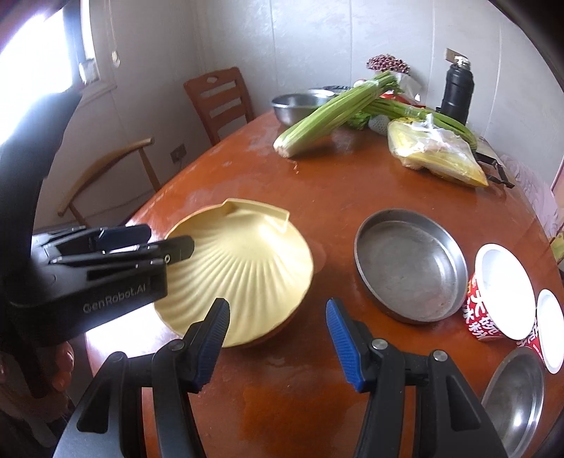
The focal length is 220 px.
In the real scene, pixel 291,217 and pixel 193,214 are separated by 11.6 cm, point to point.
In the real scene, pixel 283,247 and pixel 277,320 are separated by 6.9 cm, point to point.
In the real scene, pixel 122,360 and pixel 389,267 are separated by 23.0 cm, point to point.
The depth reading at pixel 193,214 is 21.6 cm.
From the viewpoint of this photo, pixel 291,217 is 26.2 cm away.
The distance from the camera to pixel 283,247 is 19.6 cm.
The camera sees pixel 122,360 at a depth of 5.9 cm.
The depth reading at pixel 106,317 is 6.6 cm.
